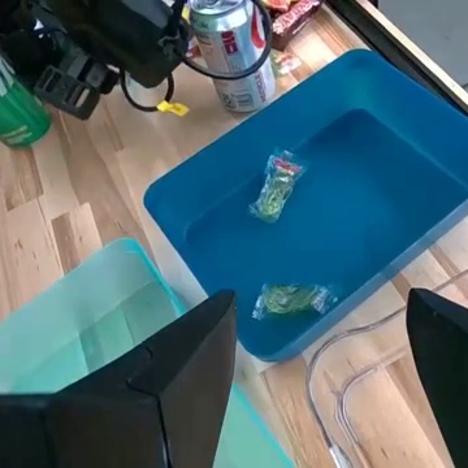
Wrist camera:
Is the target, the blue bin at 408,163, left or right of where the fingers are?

Easy: right.

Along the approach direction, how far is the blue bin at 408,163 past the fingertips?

That'd be 31.5 cm.

